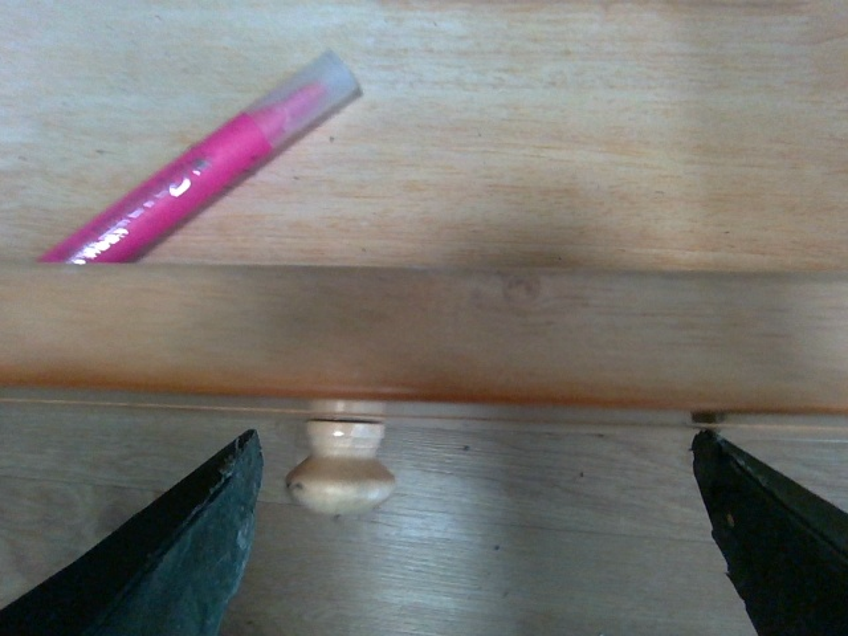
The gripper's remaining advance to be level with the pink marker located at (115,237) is 8cm.
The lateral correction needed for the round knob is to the left.
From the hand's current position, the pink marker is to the left.
